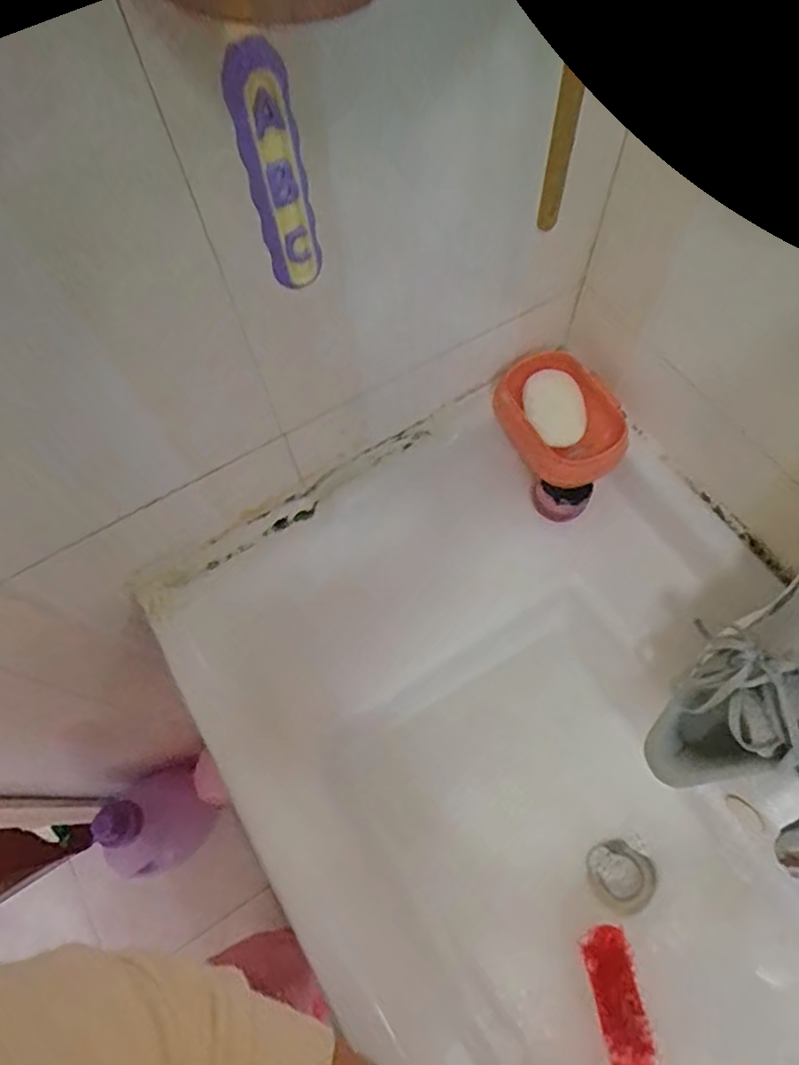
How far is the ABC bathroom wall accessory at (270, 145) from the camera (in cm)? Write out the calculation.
Edges: (246, 33), (296, 290)
True size ≈ 8.8 cm
Apparent size = √((296 - 246)² + (290 - 33)²) = 262 px
Focal length ≈ 610 px
Depth = focal length × true size / apparent size = 610 × 8.8 / 262 = 20.5 cm
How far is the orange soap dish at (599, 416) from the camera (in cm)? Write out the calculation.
Edges: (519, 359), (602, 477)
True size ≈ 13.2 cm
Apparent size = √((602 - 519)² + (477 - 359)²) = 144 px
Depth = focal length × true size / apparent size = 610 × 13.2 / 144 = 55.9 cm
